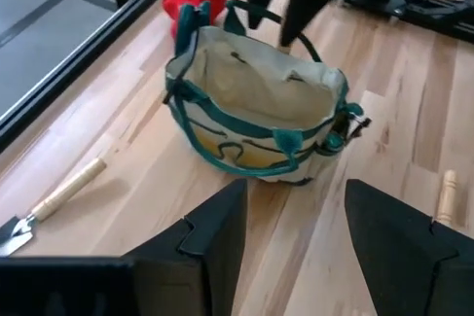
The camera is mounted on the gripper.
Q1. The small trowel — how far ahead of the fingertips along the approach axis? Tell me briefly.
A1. Estimated 194 millimetres.

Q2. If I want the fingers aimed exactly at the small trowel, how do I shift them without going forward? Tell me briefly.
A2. Roughly 294 millimetres to the left and 159 millimetres down.

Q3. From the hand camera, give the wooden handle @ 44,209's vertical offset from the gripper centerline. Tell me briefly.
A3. Move 137 millimetres down.

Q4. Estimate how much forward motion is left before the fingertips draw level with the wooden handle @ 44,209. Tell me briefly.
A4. Around 212 millimetres forward.

